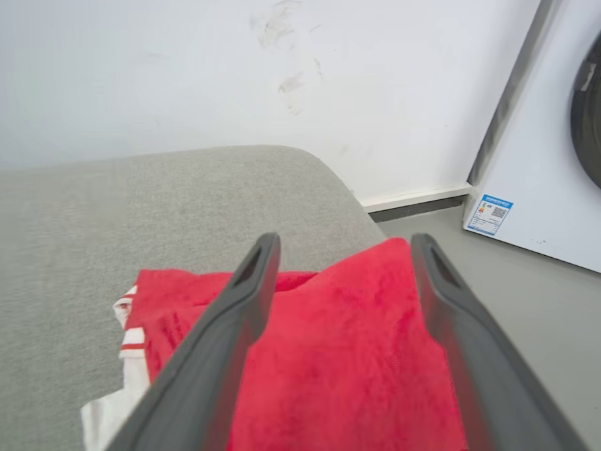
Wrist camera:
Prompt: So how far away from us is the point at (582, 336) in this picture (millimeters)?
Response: About 617 mm from the camera.

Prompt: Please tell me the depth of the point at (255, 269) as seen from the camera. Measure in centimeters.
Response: Close to 9 cm.

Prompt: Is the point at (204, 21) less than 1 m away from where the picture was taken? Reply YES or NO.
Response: YES

